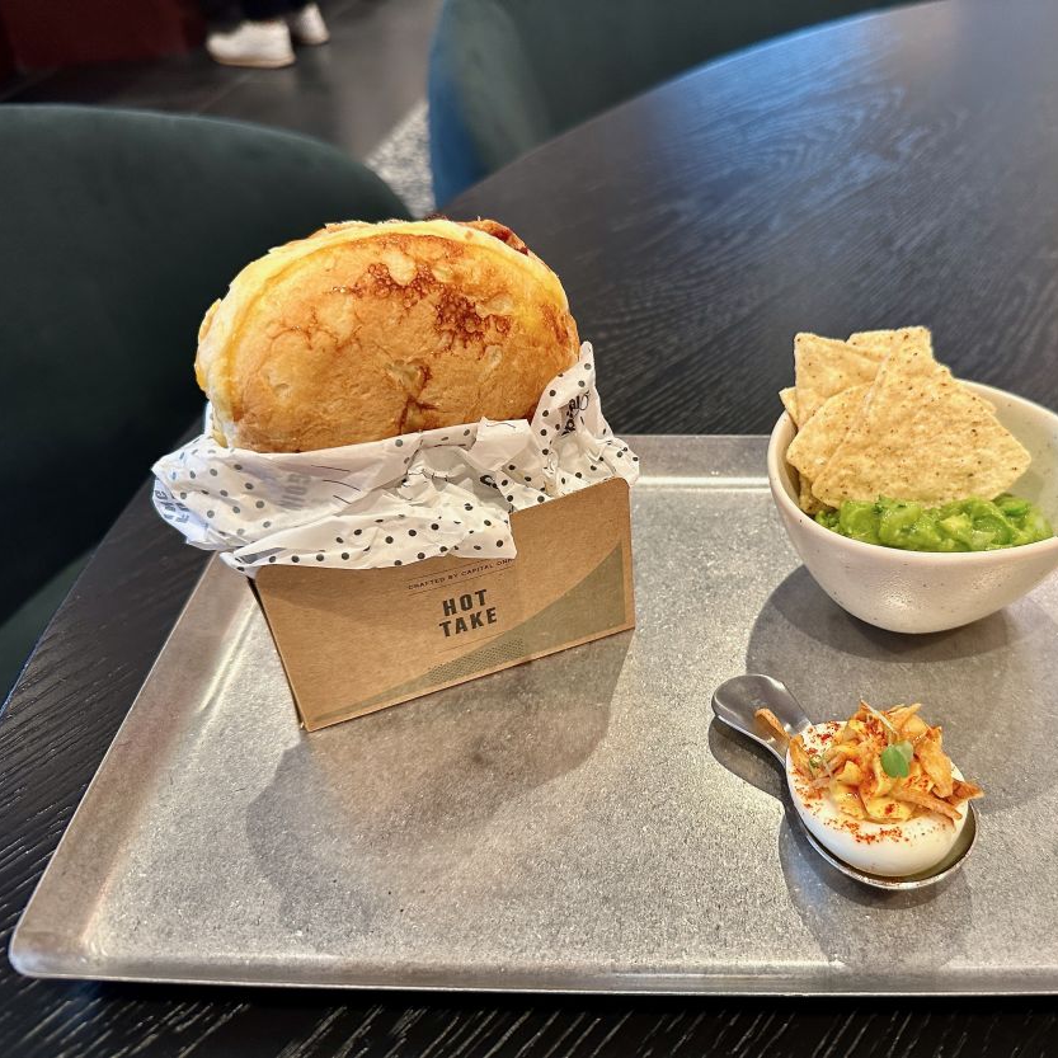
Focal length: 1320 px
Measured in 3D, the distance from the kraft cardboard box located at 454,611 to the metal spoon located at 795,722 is 0.104 m.
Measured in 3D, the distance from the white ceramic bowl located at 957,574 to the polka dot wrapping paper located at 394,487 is 0.157 m.
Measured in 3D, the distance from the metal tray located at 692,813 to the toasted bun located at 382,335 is 0.151 m.
